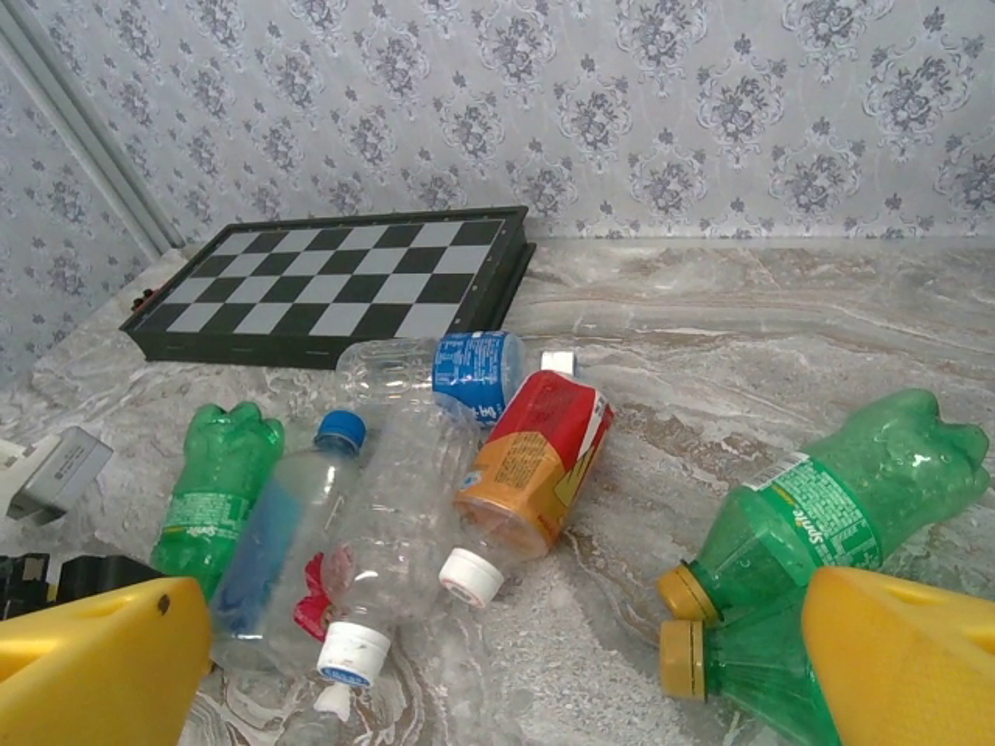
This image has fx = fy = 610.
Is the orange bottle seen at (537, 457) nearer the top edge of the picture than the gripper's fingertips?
Yes
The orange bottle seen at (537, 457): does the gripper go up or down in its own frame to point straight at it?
Down
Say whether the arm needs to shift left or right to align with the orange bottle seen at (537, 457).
Right
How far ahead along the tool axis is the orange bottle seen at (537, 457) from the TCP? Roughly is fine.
8 inches
